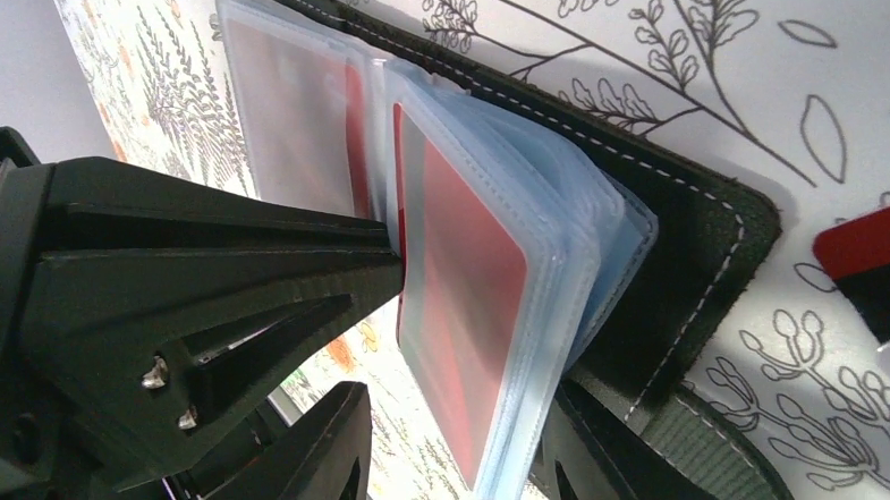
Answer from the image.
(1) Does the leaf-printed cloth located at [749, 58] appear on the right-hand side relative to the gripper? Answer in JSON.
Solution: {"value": true}
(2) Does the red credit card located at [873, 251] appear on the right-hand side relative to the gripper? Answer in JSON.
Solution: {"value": true}
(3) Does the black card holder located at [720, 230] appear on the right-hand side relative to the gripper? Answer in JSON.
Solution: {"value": true}
